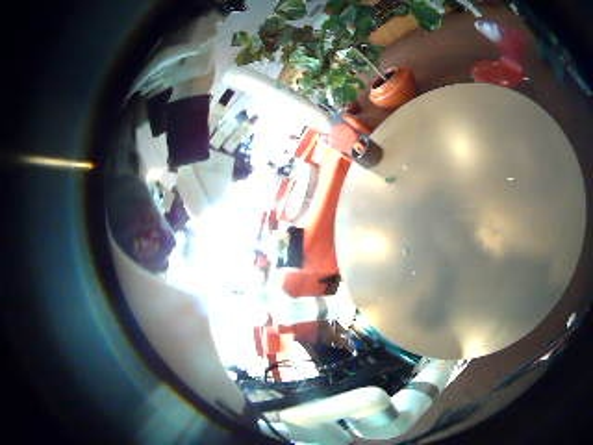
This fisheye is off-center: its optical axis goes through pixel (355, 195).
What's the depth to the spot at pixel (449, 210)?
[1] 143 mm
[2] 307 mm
[2]
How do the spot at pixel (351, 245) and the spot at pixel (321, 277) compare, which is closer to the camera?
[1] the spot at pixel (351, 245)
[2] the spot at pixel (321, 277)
[1]
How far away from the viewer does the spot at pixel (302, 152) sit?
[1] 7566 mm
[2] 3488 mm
[2]
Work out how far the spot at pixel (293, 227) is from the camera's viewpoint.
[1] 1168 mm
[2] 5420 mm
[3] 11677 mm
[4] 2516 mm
[1]
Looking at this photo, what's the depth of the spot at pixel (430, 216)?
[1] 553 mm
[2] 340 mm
[2]
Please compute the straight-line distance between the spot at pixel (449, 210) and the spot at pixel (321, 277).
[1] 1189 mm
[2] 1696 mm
[2]
